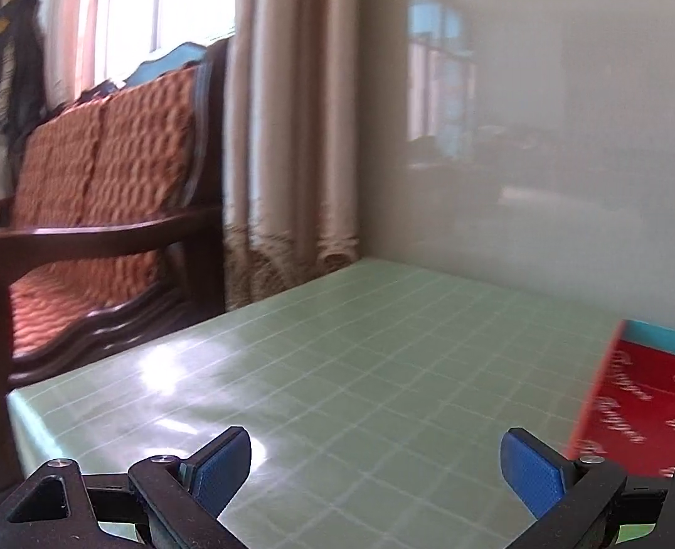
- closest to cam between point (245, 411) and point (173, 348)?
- point (245, 411)
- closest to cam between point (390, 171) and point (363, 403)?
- point (363, 403)
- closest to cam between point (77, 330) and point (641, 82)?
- point (641, 82)
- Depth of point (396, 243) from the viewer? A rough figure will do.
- roughly 29 in
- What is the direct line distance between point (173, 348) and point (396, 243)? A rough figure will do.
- roughly 17 in
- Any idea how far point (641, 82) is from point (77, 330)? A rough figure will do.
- roughly 35 in
